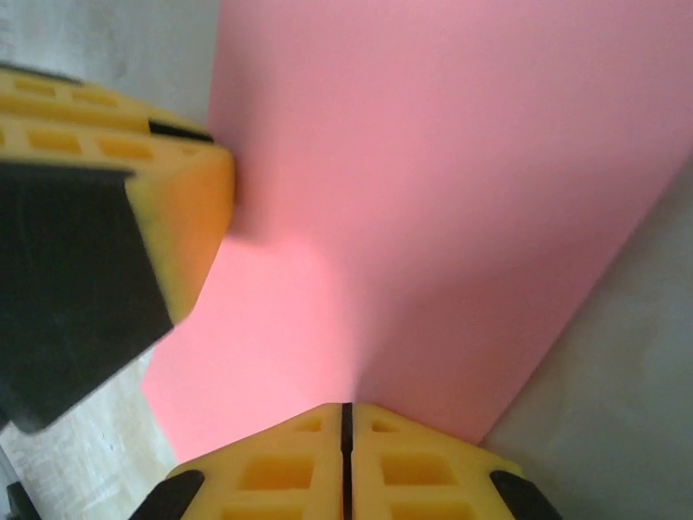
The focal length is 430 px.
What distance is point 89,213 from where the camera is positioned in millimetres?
67

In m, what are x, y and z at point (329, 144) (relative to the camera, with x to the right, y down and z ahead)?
(-0.003, -0.025, 0.087)

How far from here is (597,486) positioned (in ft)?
0.211

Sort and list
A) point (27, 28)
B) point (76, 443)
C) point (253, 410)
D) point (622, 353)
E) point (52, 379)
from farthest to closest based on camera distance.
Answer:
point (76, 443), point (27, 28), point (253, 410), point (52, 379), point (622, 353)

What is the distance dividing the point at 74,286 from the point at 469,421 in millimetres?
73

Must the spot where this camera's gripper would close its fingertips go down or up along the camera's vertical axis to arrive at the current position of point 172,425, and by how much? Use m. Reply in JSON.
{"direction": "down", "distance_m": 0.026}

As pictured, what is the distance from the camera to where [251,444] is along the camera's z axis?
0.237 feet

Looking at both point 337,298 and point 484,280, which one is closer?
point 484,280

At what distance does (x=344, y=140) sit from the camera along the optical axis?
0.085 meters

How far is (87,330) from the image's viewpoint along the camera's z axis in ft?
0.260

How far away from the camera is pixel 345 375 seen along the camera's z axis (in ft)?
0.313

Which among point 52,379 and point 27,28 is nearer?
point 52,379

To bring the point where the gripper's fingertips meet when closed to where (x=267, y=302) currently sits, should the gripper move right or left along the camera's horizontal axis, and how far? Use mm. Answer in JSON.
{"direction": "left", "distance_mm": 21}

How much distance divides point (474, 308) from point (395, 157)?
30 millimetres

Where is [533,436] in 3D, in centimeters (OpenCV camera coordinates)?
(3.1, 2.8, 6.9)

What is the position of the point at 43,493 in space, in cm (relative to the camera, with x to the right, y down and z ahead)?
(-25.2, 19.1, 35.1)

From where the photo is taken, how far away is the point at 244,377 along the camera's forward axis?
0.403ft

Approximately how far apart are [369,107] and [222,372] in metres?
0.091

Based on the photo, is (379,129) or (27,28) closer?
(379,129)

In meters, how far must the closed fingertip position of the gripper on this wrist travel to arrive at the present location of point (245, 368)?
0.041

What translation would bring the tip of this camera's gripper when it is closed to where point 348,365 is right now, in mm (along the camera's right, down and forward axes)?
(0, -13, 1)

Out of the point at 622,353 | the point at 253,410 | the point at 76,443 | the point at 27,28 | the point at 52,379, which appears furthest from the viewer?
the point at 76,443

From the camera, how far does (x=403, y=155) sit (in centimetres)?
7.7

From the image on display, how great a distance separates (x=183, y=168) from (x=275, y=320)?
0.144 ft

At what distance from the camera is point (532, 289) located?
6.6 cm

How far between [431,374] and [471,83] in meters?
0.051

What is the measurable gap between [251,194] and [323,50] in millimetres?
39
